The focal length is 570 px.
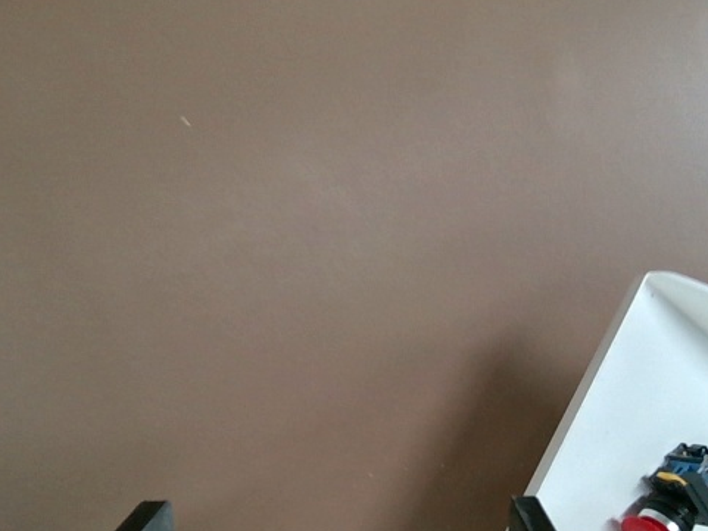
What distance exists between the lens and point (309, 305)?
1.456ft

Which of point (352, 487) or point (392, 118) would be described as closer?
point (352, 487)

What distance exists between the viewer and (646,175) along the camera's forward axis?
1.866 feet

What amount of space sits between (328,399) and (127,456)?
148mm

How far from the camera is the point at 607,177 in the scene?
55.2cm

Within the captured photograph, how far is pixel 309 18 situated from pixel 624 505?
42.3 centimetres

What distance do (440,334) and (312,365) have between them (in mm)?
113

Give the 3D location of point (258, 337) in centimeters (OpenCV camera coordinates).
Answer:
(-7.1, 5.4, 42.9)

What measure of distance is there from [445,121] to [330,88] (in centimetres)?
10.4

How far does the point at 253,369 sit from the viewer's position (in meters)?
0.425

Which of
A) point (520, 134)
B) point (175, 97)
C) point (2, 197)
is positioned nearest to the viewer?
point (2, 197)

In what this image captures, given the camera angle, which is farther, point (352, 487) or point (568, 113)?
point (568, 113)

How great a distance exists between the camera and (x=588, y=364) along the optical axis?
1.719ft

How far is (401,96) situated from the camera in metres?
0.487

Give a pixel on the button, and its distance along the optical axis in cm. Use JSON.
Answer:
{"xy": [679, 506], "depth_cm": 33.1}

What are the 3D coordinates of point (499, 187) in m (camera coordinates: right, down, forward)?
(0.131, -0.070, 0.511)

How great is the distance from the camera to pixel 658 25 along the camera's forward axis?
59.3 centimetres

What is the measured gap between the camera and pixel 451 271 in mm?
487
